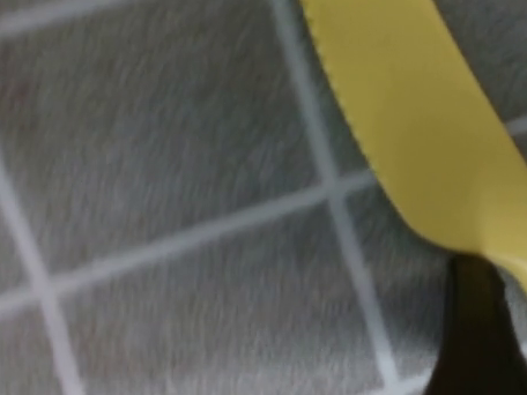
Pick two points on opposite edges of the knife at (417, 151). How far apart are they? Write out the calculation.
True span ~ 2.2 cm
Edge pixels: (376, 176), (492, 107)
Span in the image = sqrt((492 - 376)**2 + (176 - 107)**2) = 135 px
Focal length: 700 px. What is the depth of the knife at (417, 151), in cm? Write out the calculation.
Distance = focal length * true span / span in the image = 700 * 2.2 / 135 = 11.4 cm
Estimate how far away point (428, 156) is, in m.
0.11
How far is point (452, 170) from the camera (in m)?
0.11
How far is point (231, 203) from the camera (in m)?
0.11
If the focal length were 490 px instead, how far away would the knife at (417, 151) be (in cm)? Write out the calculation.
Distance = focal length * true span / span in the image = 490 * 2.2 / 135 = 8.0 cm
